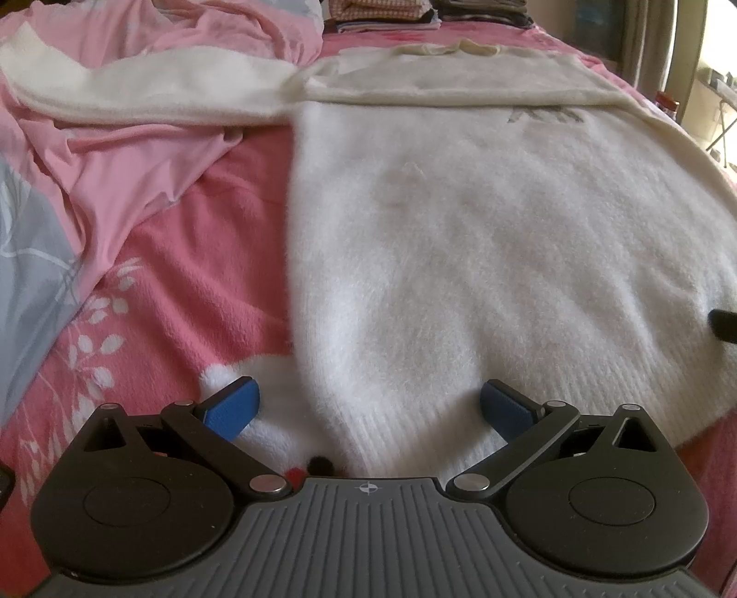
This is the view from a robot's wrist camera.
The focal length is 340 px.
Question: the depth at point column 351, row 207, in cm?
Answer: 20.9 centimetres

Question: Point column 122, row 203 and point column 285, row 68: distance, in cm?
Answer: 27.9 centimetres

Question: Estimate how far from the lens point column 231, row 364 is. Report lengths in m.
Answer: 0.147 metres

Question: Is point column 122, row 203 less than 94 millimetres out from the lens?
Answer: no

